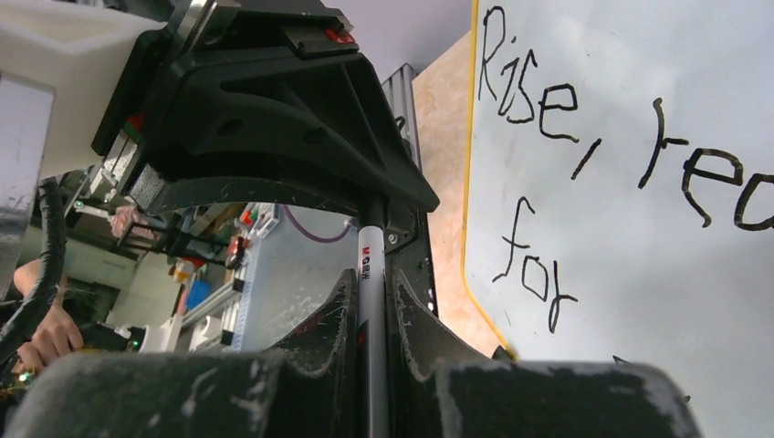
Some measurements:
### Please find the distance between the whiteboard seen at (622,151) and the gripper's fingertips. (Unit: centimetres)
12.5

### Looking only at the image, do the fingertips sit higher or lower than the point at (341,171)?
lower

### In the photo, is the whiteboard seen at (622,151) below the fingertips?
no

